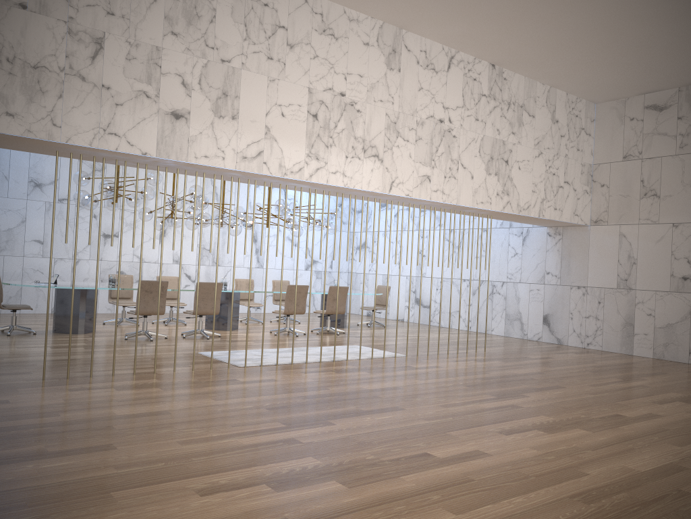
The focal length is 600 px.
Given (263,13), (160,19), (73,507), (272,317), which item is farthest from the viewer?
(272,317)

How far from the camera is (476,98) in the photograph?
10.0 m

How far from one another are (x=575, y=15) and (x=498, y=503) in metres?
7.08

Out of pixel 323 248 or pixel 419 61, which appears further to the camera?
pixel 323 248

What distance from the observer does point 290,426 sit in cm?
506

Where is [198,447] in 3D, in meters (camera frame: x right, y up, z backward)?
(-1.07, -1.37, -4.35)

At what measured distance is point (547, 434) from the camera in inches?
207

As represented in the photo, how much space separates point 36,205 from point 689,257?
13.3 m

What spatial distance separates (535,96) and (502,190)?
201cm

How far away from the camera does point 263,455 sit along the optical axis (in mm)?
4253

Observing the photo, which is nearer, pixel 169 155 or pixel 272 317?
pixel 169 155

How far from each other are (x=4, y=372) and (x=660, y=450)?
663 centimetres

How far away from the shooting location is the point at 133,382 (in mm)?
6518

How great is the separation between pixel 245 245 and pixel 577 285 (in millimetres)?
7680

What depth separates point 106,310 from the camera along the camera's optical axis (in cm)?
1420

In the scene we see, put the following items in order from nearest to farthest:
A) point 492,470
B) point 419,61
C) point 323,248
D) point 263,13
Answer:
point 492,470
point 263,13
point 419,61
point 323,248

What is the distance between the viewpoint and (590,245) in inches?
481

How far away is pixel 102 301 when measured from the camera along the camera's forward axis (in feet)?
46.4

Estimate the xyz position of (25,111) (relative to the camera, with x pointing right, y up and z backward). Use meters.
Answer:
(-3.19, 1.48, -5.98)

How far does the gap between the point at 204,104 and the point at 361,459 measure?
184 inches

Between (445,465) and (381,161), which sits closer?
(445,465)

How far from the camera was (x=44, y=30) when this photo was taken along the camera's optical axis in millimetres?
6060

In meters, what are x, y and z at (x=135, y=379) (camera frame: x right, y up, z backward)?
(-2.34, -1.34, -6.67)
